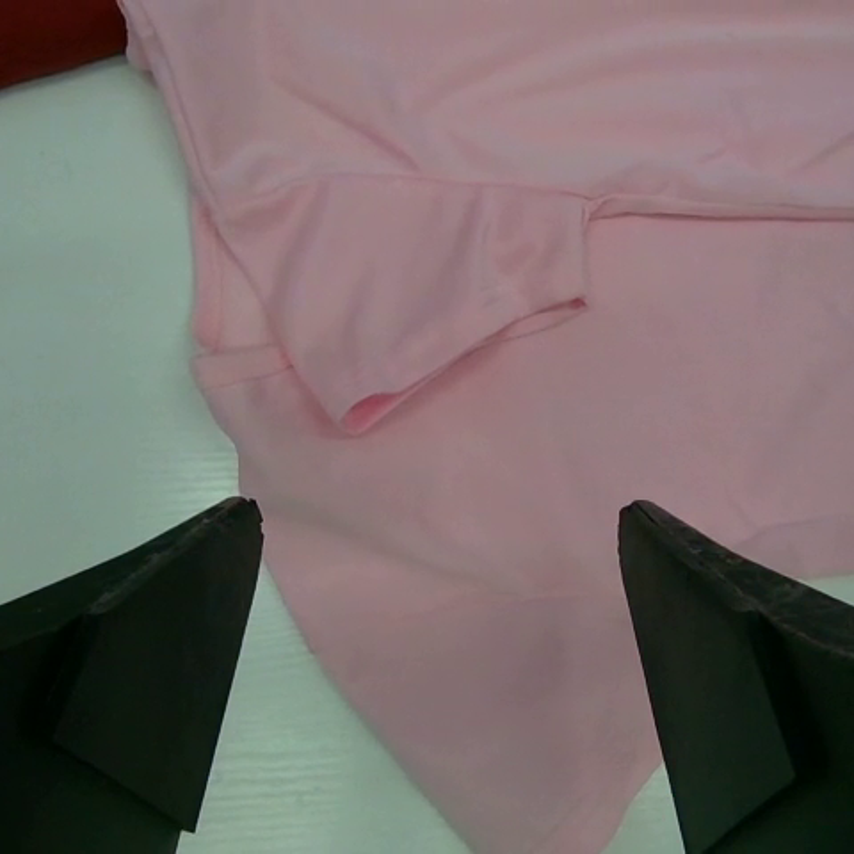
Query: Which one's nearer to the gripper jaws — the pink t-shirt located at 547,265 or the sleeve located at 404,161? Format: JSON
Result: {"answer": "pink t-shirt"}
